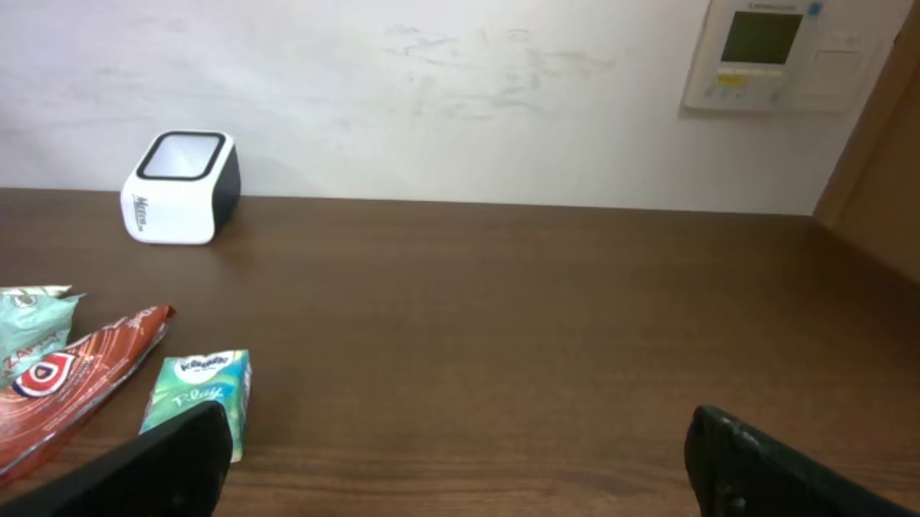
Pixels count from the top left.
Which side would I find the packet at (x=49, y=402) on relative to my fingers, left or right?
left

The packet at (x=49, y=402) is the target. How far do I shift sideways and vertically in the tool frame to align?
left 239 mm, down 119 mm

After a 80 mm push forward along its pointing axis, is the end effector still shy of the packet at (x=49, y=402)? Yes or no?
yes

